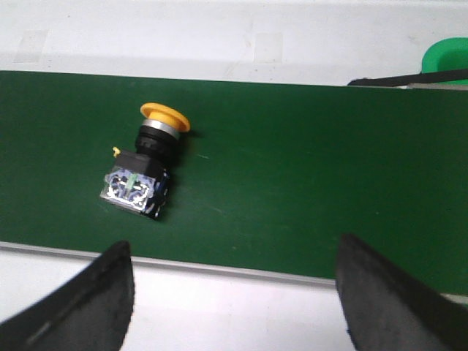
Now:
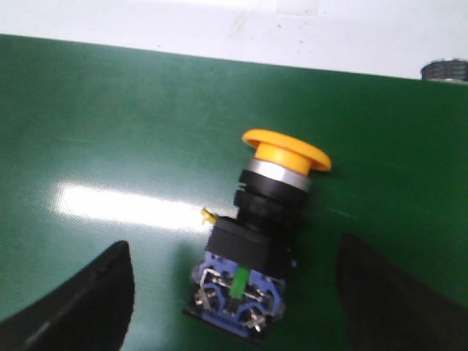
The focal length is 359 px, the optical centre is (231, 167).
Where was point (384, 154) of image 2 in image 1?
[316, 129]
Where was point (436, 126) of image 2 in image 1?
[346, 111]
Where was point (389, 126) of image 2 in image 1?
[318, 113]
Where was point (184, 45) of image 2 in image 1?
hidden
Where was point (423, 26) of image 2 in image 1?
[351, 65]
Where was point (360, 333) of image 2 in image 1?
on the gripper
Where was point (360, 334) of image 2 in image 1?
on the gripper
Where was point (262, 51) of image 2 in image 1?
hidden
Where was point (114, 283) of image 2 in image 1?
on the gripper
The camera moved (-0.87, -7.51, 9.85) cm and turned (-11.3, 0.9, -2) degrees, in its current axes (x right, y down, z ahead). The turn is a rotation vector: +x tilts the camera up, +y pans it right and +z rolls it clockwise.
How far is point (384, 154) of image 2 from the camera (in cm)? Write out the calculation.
In image 1: (316, 129)
Lens distortion: small
With the camera's turn undone = (316, 129) rotated by (11.3, -0.9, 2) degrees = (316, 58)
Parallax in y = 58 - 154 = -96 px
Pixels from centre = 58 - 167 = -109 px
Depth = (focal length * move down - pixels from centre * move ahead) / parallax = (359 * (-7.51) - (-109) * 9.85) / (-96) = (-2696.09 - (-1073.65)) / (-96) = -1622.44 / (-96) = 16.9 cm
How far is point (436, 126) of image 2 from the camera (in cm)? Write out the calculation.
In image 1: (346, 111)
Lens distortion: small
With the camera's turn undone = (346, 111) rotated by (11.3, -0.9, 2) degrees = (349, 40)
Parallax in x = 349 - 436 = -87 px
Pixels from centre = 349 - 231 = 118 px
Depth = (focal length * move right - pixels from centre * move ahead) / parallax = (359 * (-0.87) - 118 * 9.85) / (-87) = (-312.33 - 1162.3) / (-87) = -1474.63 / (-87) = 16.9 cm
